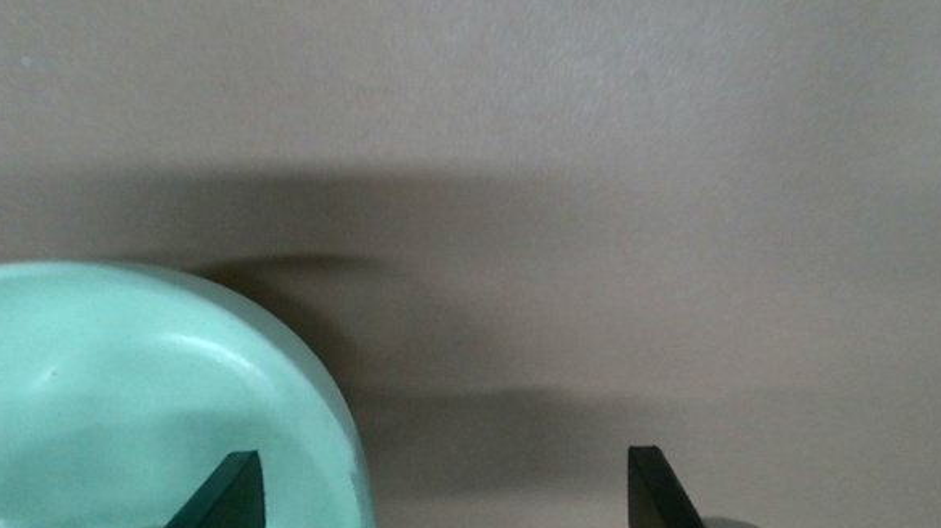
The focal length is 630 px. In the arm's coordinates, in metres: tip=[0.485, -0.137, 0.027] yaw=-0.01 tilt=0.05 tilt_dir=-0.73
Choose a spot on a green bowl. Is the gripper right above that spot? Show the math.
Green bowl: pixel (113, 443)
Going straight down, the gripper lands at: (447, 421)
Error right in the image ≈ -0.098 m
Error up in the image ≈ -0.003 m
Image right, in the arm's axes = (cos(yaw), sin(yaw)) = (cos(-0.01), sin(-0.01)) = (1.000, -0.010)
Image up, in the arm's axes = (-sin(yaw), cos(yaw)) = (0.010, 1.000)
Move = error right × image right + error up × image up = -0.098 × (1.000, -0.010) + (-0.003) × (0.010, 1.000) = (-0.098, -0.002) m
Goal = tip + move = (0.485, -0.137) + (-0.098, -0.002) = (0.387, -0.139) m
Distance to move = √((-0.098)² + (-0.002)²) = 0.098 m
Lined up (within 0.02 m)? 0.098 ≥ 0.02, so no
